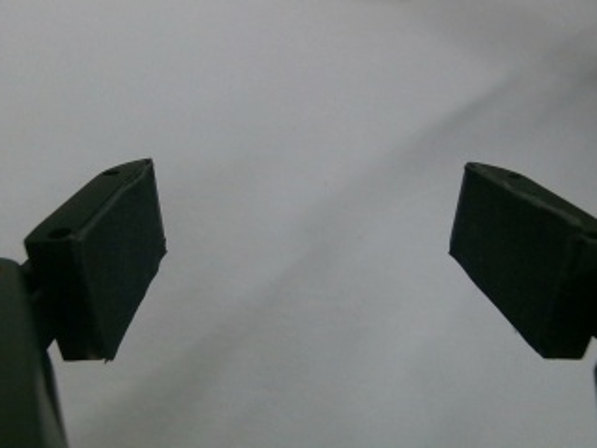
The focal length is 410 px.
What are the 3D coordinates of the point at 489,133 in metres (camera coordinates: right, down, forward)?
(0.111, -0.052, 0.237)

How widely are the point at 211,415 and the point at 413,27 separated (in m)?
0.284

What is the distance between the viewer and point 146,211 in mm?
95

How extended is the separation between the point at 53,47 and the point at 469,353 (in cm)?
25.6

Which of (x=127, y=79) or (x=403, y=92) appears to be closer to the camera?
(x=127, y=79)

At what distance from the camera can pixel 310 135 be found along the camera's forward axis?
21.0 cm

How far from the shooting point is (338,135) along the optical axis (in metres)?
0.214

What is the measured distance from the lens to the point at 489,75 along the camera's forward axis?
27.3 cm

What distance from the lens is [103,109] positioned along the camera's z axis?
196 mm

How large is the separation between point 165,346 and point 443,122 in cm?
19.1

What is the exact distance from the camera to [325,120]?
0.719ft

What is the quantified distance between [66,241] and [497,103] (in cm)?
26.1

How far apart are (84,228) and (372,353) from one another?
0.370 feet

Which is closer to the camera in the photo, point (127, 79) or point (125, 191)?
point (125, 191)

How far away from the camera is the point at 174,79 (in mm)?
218

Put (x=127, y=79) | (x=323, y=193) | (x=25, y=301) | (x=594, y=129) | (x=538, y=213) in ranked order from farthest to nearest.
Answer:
(x=594, y=129) → (x=127, y=79) → (x=323, y=193) → (x=538, y=213) → (x=25, y=301)

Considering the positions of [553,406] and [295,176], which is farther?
[295,176]

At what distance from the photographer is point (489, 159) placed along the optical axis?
223mm

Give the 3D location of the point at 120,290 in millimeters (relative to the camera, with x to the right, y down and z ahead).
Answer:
(-37, 14, 82)

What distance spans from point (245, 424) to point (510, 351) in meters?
0.105

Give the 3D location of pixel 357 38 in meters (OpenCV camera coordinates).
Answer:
(0.039, -0.125, 0.272)

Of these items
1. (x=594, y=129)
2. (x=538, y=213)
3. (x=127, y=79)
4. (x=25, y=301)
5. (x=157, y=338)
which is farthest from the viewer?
(x=594, y=129)

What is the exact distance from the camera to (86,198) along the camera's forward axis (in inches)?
3.16
